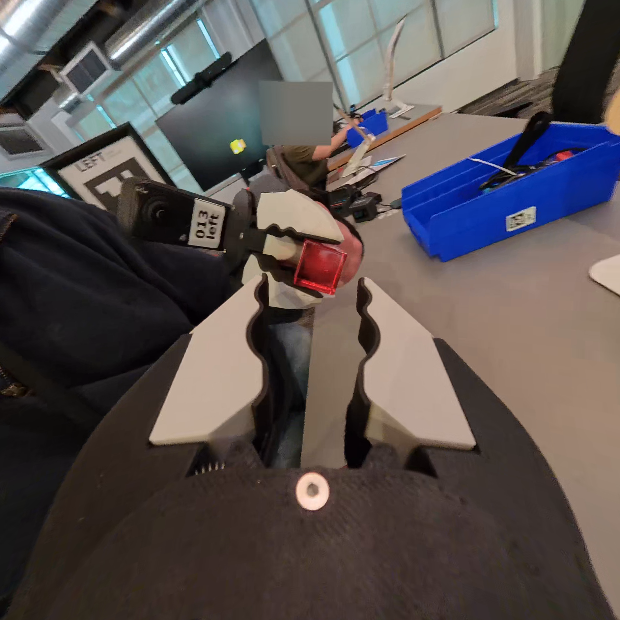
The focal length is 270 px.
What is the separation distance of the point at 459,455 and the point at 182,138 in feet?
14.51

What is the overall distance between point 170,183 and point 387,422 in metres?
0.95

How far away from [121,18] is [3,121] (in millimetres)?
2439

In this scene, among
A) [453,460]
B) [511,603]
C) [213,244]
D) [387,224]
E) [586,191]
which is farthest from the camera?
[387,224]

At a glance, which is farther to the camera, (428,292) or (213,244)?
(428,292)

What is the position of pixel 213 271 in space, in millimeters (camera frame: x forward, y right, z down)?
(448, -161, -65)

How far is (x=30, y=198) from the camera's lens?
315 millimetres

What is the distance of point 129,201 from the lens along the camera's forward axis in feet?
0.63

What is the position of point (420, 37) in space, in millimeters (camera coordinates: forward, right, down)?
(3816, 1583, -3910)

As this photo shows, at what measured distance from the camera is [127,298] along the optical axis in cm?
34.0

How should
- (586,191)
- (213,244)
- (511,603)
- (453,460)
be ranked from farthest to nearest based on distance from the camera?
1. (586,191)
2. (213,244)
3. (453,460)
4. (511,603)

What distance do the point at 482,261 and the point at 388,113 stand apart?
2.33 metres

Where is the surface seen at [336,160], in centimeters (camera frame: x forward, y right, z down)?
(184.5, 17.6, -102.9)

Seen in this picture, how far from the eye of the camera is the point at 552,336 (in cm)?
31.6

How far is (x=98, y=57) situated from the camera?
11.592 ft

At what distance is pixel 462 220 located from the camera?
45.2cm

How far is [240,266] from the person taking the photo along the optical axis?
226 millimetres

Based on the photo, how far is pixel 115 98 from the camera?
4411mm

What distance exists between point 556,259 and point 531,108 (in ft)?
12.97

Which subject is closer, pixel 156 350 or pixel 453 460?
pixel 453 460

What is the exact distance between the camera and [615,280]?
326 millimetres

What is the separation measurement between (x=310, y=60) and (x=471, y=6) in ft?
7.38
